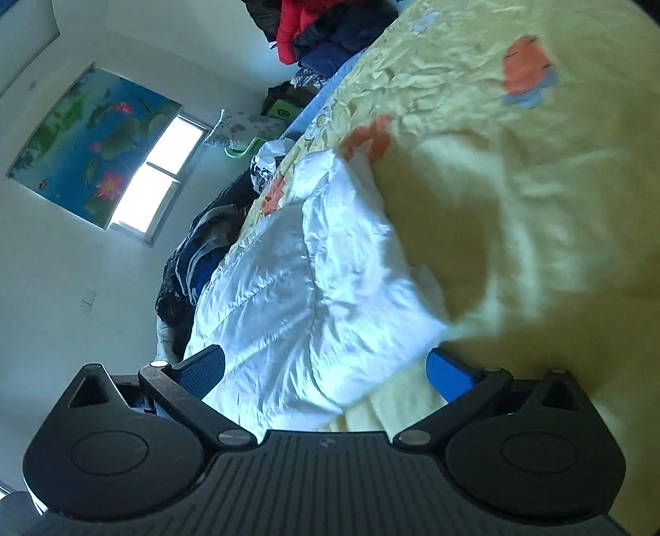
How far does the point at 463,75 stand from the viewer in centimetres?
20.8

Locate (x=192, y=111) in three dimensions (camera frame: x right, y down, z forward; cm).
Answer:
(-116.2, -141.5, 216.4)

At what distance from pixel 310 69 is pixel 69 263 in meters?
2.01

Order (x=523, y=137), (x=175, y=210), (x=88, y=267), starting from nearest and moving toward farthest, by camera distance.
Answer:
1. (x=523, y=137)
2. (x=88, y=267)
3. (x=175, y=210)

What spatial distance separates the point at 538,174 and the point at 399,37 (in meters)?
0.44

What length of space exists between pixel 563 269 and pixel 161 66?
3158mm

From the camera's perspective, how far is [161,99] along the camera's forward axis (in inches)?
79.57

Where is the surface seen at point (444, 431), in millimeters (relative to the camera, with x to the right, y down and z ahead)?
(26, 35, 60)

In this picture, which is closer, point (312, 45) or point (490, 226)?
point (490, 226)

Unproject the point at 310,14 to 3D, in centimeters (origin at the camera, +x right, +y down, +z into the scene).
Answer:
(-7.9, -118.5, 101.0)

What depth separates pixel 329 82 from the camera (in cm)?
61.5

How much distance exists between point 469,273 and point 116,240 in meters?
2.32

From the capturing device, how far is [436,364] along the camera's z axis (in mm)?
115

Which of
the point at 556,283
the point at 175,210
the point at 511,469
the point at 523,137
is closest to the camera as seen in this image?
the point at 511,469

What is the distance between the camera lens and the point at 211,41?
1.92 meters

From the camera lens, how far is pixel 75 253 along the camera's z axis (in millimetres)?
1632

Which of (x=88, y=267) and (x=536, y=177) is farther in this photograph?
(x=88, y=267)

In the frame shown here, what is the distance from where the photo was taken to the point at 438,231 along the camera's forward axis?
0.17 m

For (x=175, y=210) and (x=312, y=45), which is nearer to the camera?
(x=312, y=45)

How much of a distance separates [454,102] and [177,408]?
0.27 m

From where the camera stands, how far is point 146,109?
1.95 metres

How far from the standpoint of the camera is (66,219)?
1.60 meters

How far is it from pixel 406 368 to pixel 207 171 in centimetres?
245.4
